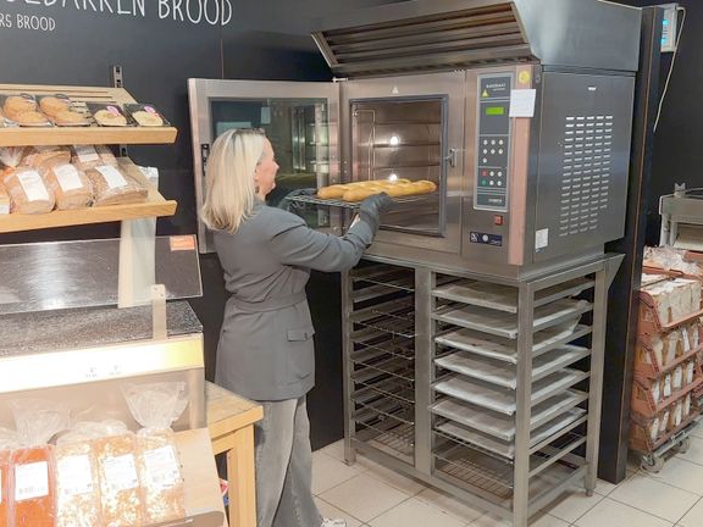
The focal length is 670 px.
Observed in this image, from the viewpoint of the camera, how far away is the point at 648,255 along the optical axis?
385 centimetres

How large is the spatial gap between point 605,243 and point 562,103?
2.83 feet

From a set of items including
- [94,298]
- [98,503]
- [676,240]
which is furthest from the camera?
[676,240]

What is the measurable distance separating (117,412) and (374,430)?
2.27 meters

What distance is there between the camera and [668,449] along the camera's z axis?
3372 mm

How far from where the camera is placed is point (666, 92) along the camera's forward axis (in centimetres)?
473

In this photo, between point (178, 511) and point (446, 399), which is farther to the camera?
point (446, 399)

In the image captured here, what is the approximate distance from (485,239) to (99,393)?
1558 millimetres

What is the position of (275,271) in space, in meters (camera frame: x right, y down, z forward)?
(-0.26, 0.03, 2.32)

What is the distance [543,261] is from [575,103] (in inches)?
24.0

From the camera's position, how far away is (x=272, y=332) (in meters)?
2.37

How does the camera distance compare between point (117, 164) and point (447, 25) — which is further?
point (447, 25)

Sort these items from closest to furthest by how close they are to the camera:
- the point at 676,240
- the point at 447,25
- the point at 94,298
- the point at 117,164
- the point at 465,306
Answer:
1. the point at 94,298
2. the point at 117,164
3. the point at 447,25
4. the point at 465,306
5. the point at 676,240

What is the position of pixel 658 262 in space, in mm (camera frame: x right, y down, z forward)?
(1692, -3, 3747)

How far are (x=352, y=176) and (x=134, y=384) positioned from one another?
178 centimetres

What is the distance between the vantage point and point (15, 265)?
1.46m

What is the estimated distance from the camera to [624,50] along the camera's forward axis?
9.02 ft

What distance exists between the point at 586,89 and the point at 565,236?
56cm

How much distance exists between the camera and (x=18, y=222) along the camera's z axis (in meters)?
1.77

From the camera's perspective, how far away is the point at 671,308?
3.20 m

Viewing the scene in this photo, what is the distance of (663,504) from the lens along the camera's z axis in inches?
119

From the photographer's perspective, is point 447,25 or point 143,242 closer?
point 143,242

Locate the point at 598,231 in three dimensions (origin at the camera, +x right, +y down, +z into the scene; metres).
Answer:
(1.03, -0.13, 2.83)
